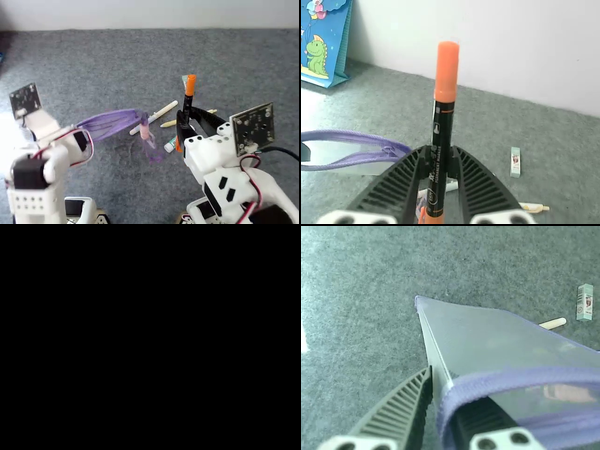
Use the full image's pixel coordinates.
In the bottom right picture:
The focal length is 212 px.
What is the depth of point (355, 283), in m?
0.236
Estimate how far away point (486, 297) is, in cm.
27.1
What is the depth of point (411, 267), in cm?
24.7
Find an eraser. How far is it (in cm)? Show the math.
Position in the image: (585, 303)
Opposite edges: (584, 319), (585, 283)
Apparent size = sqrt((585 - 584)^2 + (319 - 283)^2) = 36 px
Physical size: about 5.1 cm
Distance from the camera = focal length * physical size / apparent size = 212 * 5.1 / 36 = 30.0 cm
